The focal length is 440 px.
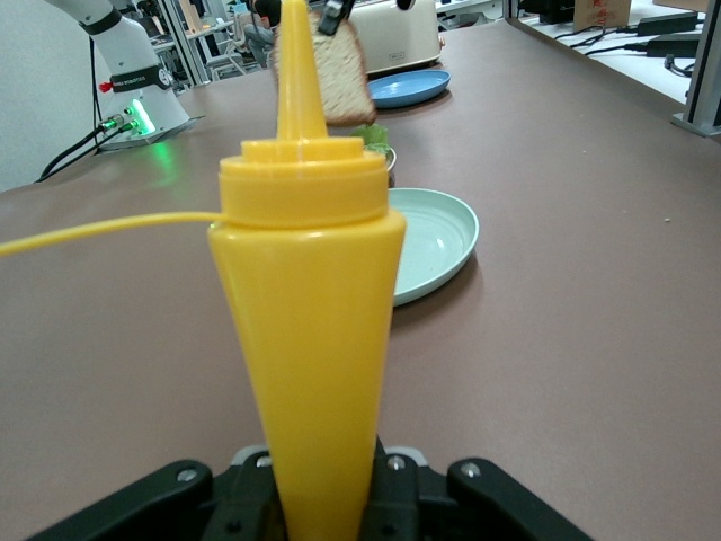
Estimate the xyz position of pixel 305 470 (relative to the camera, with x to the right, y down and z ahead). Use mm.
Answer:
(-14, 48, 105)

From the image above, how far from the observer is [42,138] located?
1158mm

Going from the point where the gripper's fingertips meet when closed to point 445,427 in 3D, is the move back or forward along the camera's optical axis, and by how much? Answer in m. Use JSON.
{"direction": "forward", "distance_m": 0.097}

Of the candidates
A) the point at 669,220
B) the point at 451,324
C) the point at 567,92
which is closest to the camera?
the point at 451,324

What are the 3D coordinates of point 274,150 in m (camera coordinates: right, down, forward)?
(-0.018, -0.024, 0.086)

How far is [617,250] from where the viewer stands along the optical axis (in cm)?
36.4

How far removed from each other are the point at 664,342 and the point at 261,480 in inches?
11.00

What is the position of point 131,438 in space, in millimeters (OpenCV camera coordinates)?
(-161, 116, 300)

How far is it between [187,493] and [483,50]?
127.6cm

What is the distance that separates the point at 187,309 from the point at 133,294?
87 millimetres

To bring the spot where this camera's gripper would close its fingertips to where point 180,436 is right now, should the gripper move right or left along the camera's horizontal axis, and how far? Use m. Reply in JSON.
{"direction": "left", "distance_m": 0.113}

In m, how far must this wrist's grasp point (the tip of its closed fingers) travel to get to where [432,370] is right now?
0.148

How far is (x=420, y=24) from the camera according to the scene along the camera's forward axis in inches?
41.26

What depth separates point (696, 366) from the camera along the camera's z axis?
10.27 inches

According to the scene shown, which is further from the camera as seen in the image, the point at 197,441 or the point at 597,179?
the point at 597,179

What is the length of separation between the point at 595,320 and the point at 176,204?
57.6cm

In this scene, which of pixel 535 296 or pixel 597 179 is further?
pixel 597 179

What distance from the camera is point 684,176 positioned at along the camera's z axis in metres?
0.441

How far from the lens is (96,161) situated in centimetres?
96.3

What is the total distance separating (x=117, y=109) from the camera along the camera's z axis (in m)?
1.021

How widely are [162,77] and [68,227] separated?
1.768 ft

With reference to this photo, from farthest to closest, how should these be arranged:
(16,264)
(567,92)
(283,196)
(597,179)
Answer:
1. (567,92)
2. (16,264)
3. (597,179)
4. (283,196)

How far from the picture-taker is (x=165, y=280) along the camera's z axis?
47.3 cm

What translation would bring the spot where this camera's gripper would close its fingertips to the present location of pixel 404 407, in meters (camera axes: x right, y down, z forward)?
(0.038, 0.027, 0.115)

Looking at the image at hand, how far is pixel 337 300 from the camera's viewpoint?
0.092m

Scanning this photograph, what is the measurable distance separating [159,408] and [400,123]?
60.9cm

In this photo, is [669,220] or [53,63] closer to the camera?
[669,220]
